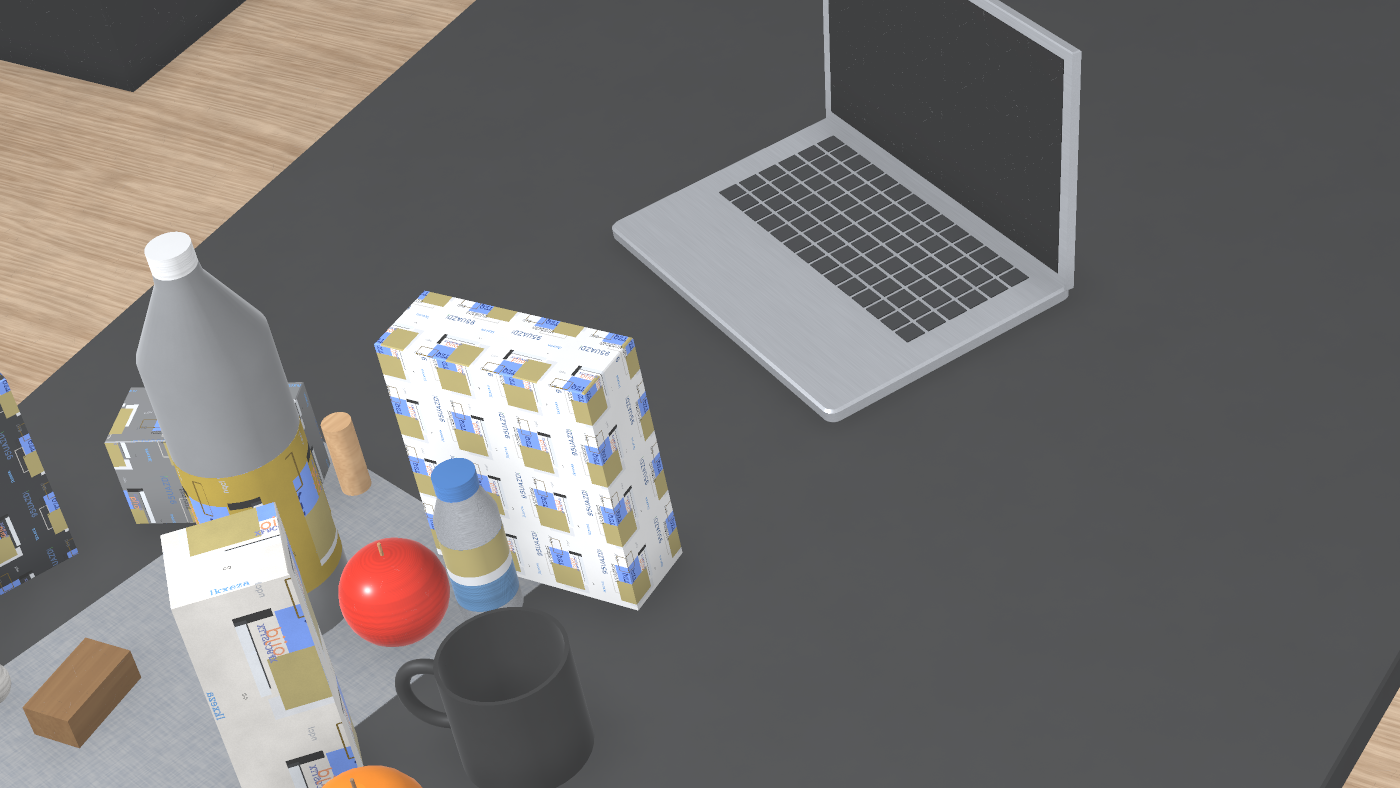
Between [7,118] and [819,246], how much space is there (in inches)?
78.34

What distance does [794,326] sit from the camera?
2051mm

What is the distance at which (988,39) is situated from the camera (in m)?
2.007

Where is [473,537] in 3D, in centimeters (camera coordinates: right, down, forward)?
(-15.0, 9.5, 181.7)

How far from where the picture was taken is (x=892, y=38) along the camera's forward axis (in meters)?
2.125

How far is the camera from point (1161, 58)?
226.7 cm

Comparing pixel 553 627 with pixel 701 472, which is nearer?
pixel 553 627

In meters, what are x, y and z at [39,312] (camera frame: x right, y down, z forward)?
(-0.819, -0.101, 3.415)

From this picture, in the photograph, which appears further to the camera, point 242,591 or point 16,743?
point 16,743

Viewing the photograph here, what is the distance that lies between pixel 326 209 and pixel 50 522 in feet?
1.427

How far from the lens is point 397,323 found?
182.9cm

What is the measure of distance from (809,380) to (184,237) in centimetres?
49.2

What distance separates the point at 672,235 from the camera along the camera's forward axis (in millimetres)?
2167

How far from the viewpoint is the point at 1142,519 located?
184.4 cm

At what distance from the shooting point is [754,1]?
244.4 cm

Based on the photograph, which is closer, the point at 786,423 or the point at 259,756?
the point at 259,756

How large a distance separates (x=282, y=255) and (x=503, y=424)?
20.57 inches

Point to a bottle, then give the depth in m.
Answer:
(473, 541), 1.819 m
